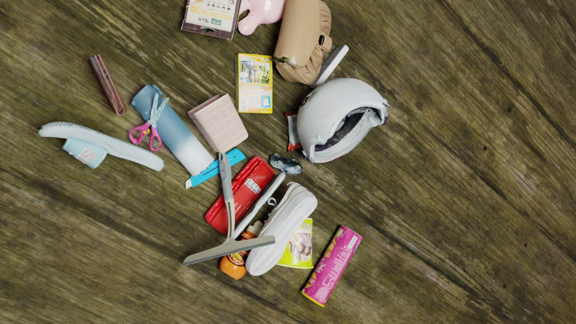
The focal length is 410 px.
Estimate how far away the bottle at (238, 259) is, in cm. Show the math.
Edges: (262, 223), (222, 271)
Actual size parallel to the image plane ≈ 15.4 cm
Size in pixels = √((262 − 222)² + (271 − 223)²) = 62 px
Depth = focal length × actual size ÷ size in pixels = 410 × 15.4 ÷ 62 = 101.8 cm
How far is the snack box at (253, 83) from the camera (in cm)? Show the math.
Edges: (254, 54), (253, 113)
Actual size parallel to the image plane ≈ 14.3 cm
Size in pixels = √((254 − 253)² + (113 − 54)²) = 59 px
Depth = focal length × actual size ÷ size in pixels = 410 × 14.3 ÷ 59 = 99.4 cm
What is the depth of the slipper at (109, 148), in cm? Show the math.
Edges: (40, 127), (160, 170)
Actual size parallel to the image plane ≈ 26.0 cm
Size in pixels = √((160 − 40)² + (170 − 127)²) = 127 px
Depth = focal length × actual size ÷ size in pixels = 410 × 26.0 ÷ 127 = 83.9 cm
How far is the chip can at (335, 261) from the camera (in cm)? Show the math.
Edges: (352, 230), (310, 300)
Actual size parallel to the image plane ≈ 21.8 cm
Size in pixels = √((352 − 310)² + (300 − 230)²) = 82 px
Depth = focal length × actual size ÷ size in pixels = 410 × 21.8 ÷ 82 = 109.0 cm
